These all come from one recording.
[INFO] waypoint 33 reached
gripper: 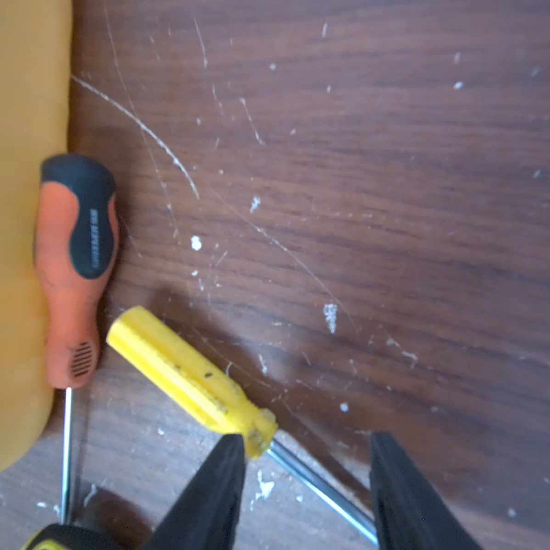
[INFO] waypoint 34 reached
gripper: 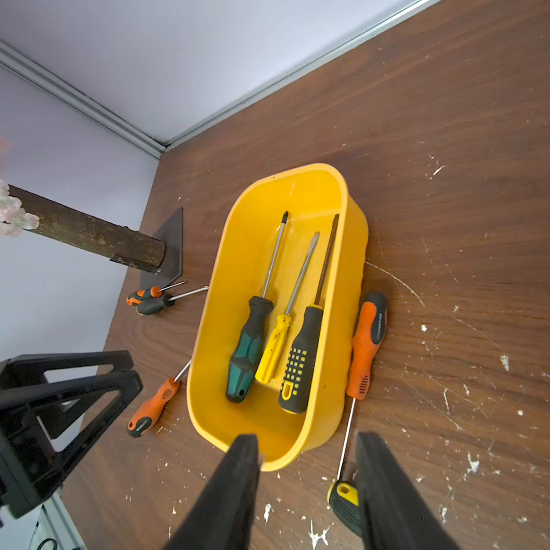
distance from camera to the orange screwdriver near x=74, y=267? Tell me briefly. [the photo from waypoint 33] 109 mm from the camera.
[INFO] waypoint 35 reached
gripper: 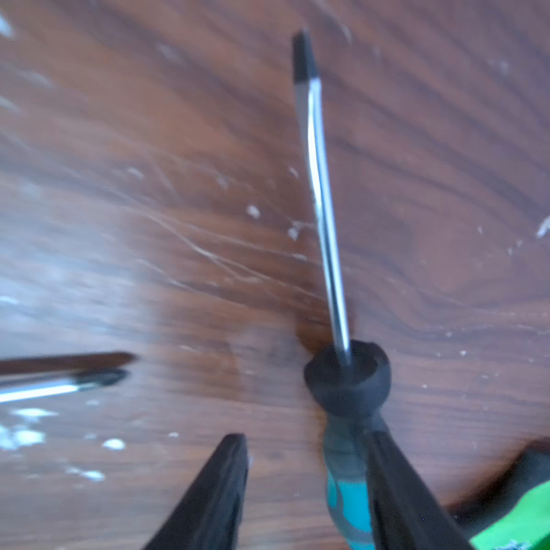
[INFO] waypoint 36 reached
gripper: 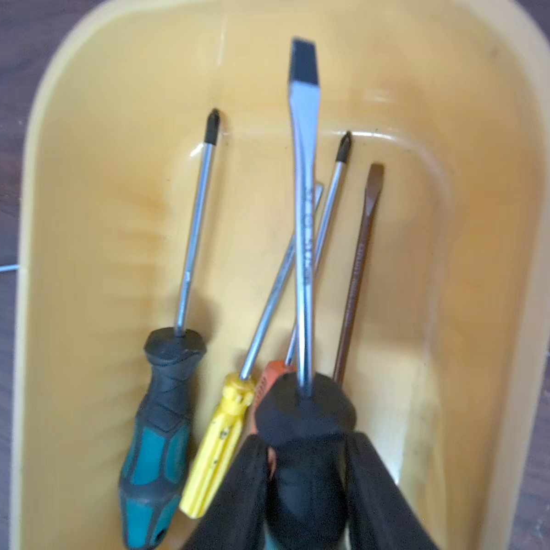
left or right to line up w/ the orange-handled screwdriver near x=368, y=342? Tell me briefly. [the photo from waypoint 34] Right, no doubt.
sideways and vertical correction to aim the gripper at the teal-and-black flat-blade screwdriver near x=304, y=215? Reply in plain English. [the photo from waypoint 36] 2 mm to the right and 67 mm up, then it's aligned.
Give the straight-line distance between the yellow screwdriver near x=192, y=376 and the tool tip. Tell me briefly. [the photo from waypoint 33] Around 41 mm to the yellow screwdriver near x=192, y=376.
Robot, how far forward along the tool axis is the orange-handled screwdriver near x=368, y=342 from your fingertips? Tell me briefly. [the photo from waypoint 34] 144 mm along the approach axis.
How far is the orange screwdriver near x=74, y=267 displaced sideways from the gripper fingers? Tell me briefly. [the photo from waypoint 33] Something like 79 mm to the left.
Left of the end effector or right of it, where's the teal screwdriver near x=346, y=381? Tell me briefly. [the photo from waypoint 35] Right, no doubt.
